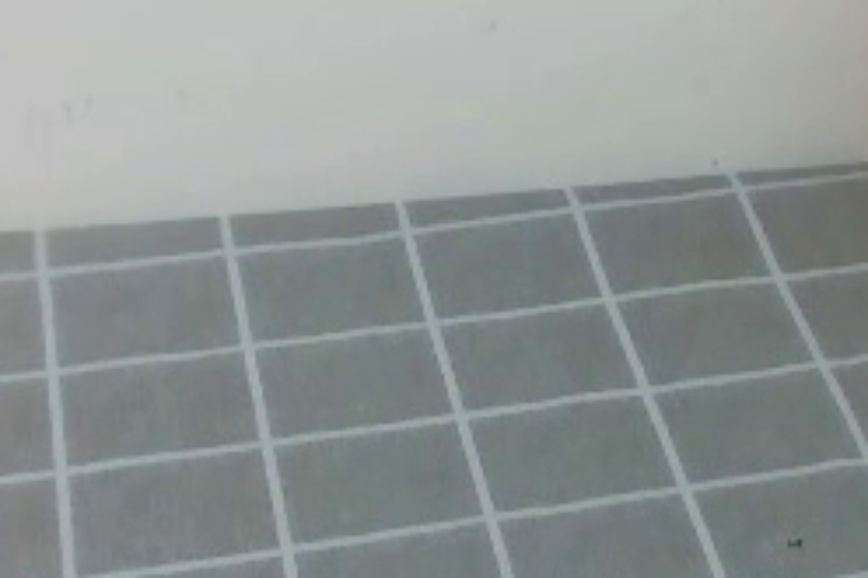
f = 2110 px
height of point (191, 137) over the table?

2.4 cm

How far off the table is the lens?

36.0 cm

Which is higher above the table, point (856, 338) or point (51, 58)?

point (51, 58)

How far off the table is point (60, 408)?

0.0 cm

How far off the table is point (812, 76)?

3.0 cm

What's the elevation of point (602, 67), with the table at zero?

3.8 cm

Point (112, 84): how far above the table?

4.3 cm

